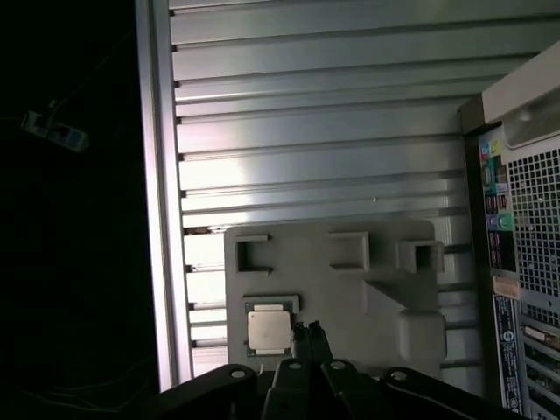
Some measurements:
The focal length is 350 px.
Prompt: How far from the cpu at (268, 331) is the spot at (390, 12)? A rough figure will do. Use a full sentence.
Response: The straight-line distance between the spot at (390, 12) and the cpu at (268, 331) is 36 cm.

Prompt: Tell me if the spot at (390, 12) is beyond 30 cm from the camera. Yes or no?
Response: yes

Prompt: Depth of the spot at (65, 397) from the viewer? A rough figure will do. Use a full sentence.
Response: The spot at (65, 397) appears at a camera distance of 120 cm.

Prompt: Which sits in front relative to the camera, the spot at (135, 133) or the cpu at (268, 331)? Use a full sentence.
Response: Checking the spot at (135, 133) against the cpu at (268, 331), the one with less depth is the cpu at (268, 331).

